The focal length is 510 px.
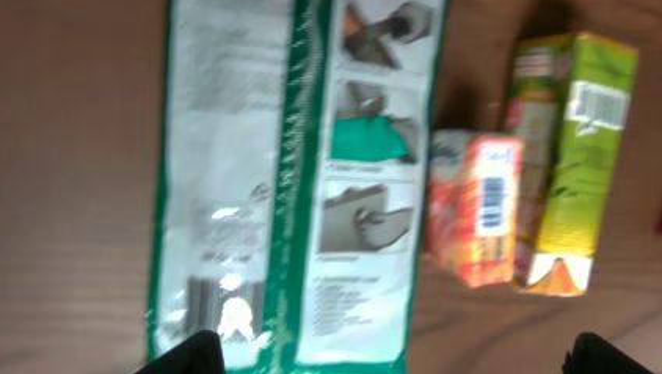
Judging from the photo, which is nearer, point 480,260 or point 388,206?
point 480,260

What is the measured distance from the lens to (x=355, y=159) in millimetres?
255

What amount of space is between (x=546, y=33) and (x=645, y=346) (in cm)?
24.0

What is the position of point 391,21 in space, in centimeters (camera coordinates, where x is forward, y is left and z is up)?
(25.1, -3.0, 8.3)

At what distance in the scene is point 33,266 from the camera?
246mm

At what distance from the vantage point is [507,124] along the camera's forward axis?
0.280 m

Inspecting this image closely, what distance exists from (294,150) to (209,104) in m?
0.043

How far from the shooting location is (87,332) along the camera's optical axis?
25.6 cm

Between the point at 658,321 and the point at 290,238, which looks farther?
the point at 658,321

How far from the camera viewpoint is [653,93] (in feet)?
1.034

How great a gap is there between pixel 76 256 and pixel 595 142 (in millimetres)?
254

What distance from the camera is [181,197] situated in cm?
24.5

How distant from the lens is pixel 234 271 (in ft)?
0.822

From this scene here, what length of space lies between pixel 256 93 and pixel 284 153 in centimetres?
3.0

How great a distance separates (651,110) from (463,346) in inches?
7.87

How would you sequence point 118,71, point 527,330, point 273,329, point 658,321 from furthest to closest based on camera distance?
point 658,321, point 527,330, point 273,329, point 118,71

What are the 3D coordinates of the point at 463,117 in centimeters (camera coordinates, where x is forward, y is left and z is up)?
(28.4, -7.6, 4.0)

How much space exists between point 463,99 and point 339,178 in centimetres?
8.8

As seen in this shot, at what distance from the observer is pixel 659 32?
309 millimetres

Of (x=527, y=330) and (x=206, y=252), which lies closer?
(x=206, y=252)

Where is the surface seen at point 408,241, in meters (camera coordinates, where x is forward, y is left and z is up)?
(0.275, -0.042, -0.029)

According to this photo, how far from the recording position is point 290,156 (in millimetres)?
248

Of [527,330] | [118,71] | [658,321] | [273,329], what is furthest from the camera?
[658,321]
